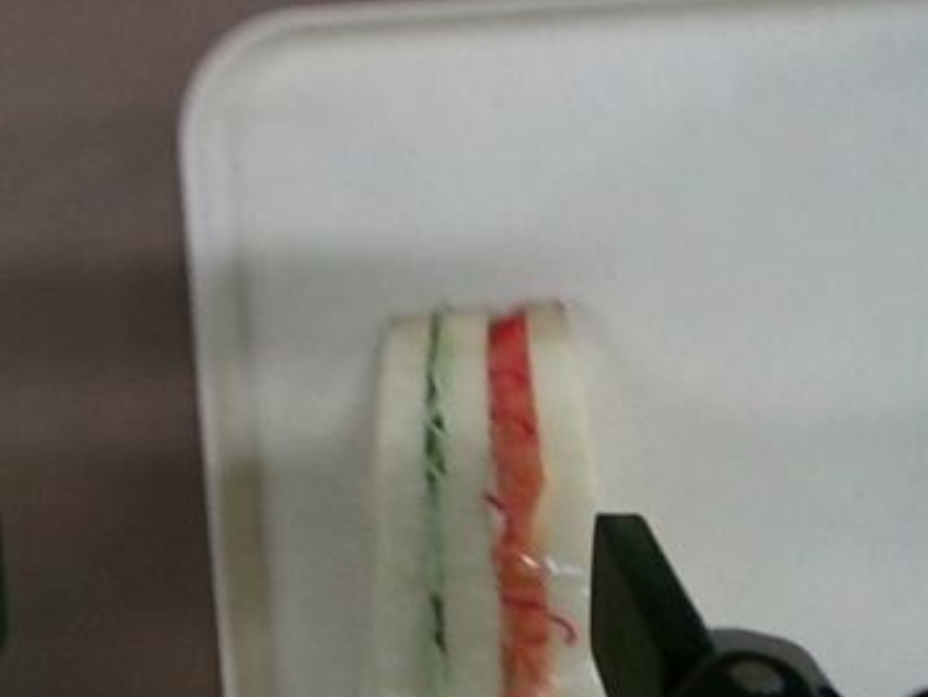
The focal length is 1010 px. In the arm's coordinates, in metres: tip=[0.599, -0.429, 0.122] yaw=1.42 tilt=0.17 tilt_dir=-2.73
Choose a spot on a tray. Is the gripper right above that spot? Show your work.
Tray: pixel (867, 224)
Where the gripper would land: (370, 385)
Offset right in the image ≈ 0.131 m
Offset up in the image ≈ 0.043 m
Image right, in the arm's axes = (cos(yaw), sin(yaw)) = (cos(1.42), sin(1.42)) = (0.150, 0.989)
Image up, in the arm's axes = (-sin(yaw), cos(yaw)) = (-0.989, 0.150)
Move = offset right · image right + offset up · image up = 0.131 · (0.150, 0.989) + 0.043 · (-0.989, 0.150) = (-0.023, 0.136) m
Goal = tip + move = (0.599, -0.429) + (-0.023, 0.136) = (0.576, -0.293) m
Length of the move = √((-0.023)² + 0.136²) = 0.138 m
Lined up (within 0.02 m)? 0.138 ≥ 0.02, so no
